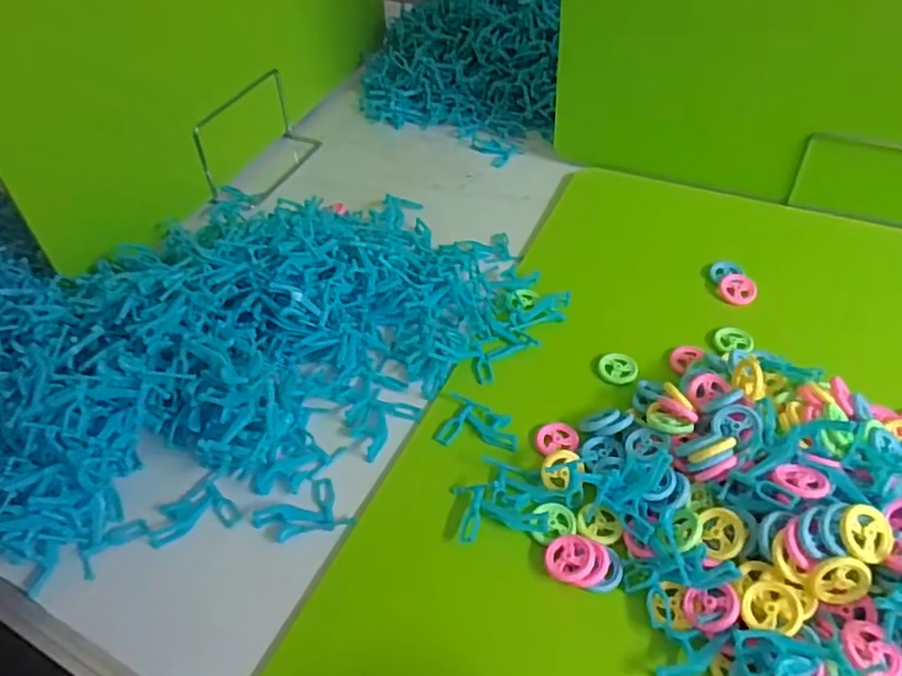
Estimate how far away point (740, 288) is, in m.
0.57
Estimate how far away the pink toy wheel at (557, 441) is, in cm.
47.7
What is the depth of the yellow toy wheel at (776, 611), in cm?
36.6
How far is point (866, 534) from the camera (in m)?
0.36
